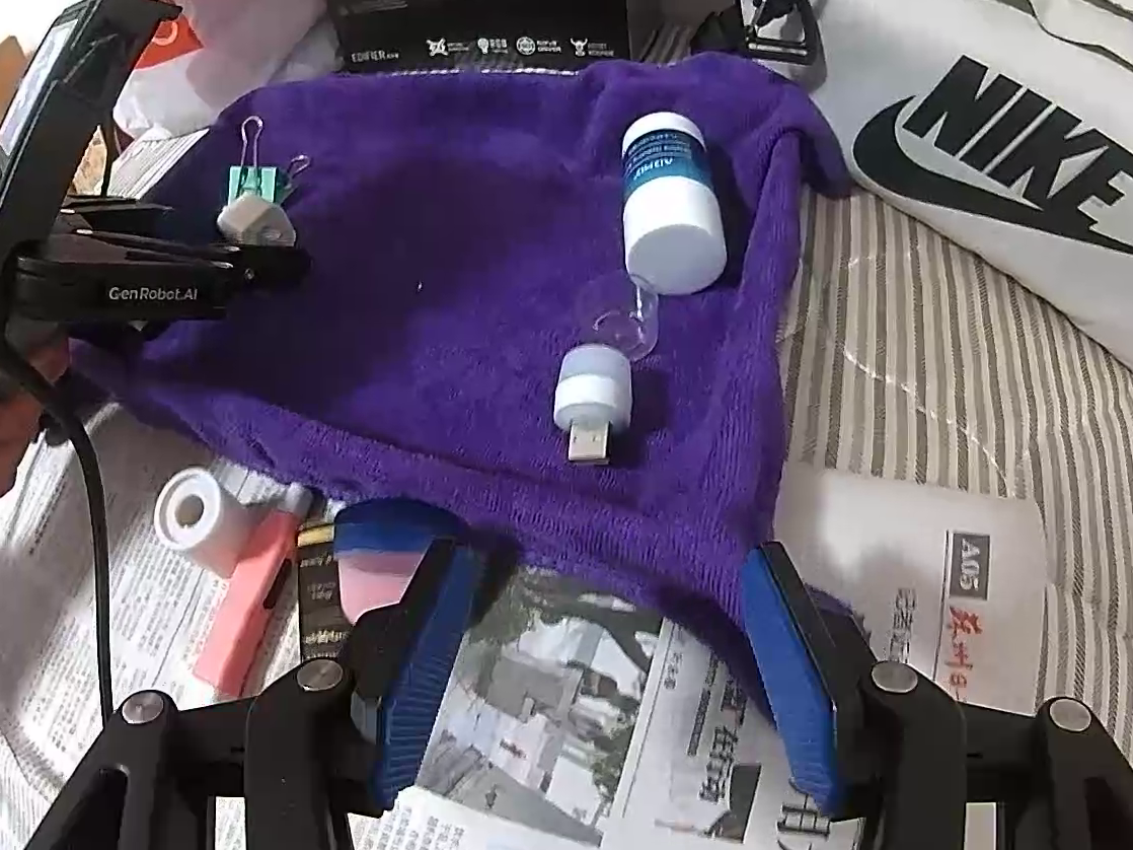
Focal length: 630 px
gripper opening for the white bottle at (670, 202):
1.3 inches.
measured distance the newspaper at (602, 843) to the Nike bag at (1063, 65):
11.1 inches.
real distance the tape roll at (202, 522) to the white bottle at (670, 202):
7.4 inches.
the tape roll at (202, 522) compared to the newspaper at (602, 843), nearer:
The newspaper.
